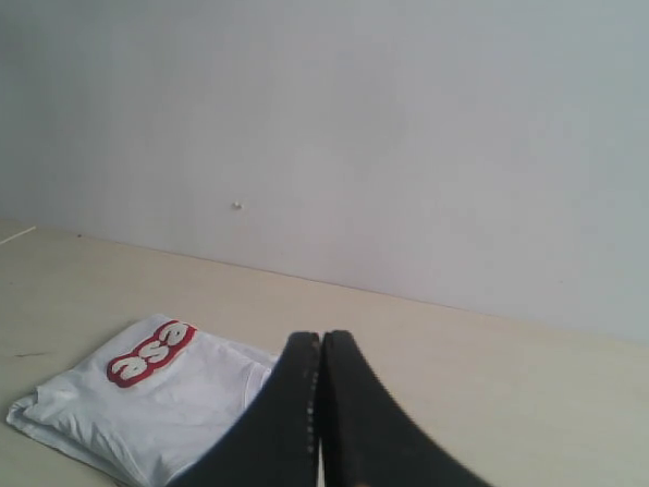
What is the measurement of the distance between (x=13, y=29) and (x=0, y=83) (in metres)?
0.112

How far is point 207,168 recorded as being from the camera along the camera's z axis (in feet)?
2.859

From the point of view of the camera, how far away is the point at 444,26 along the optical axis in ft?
2.117

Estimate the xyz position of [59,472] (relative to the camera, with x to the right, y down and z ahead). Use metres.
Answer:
(-0.277, 0.239, 0.573)

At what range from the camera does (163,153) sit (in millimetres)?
884

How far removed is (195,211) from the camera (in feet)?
3.043

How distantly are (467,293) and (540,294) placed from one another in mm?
102

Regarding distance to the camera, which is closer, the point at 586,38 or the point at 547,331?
the point at 586,38

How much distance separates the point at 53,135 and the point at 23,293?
0.922 feet

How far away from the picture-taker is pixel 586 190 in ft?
2.267

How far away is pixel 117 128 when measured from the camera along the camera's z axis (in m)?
0.889

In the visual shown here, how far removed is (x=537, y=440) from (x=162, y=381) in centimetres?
44.8

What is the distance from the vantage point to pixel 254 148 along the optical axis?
0.822 m

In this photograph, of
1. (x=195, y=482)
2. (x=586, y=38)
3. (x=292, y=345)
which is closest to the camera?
(x=195, y=482)

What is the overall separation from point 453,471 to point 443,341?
0.747 metres

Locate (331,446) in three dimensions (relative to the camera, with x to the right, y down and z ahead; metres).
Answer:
(0.001, 0.034, 0.092)

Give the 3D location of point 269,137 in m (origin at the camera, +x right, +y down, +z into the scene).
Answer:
(-0.083, -0.159, 0.802)

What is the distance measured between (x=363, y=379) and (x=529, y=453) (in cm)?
60.8

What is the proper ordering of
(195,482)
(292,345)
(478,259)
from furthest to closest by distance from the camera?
1. (478,259)
2. (292,345)
3. (195,482)

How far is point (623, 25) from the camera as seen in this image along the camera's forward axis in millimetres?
588

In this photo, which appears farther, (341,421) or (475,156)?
(475,156)

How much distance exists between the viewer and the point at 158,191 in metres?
0.931

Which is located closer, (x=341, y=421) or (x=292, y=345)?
(x=341, y=421)
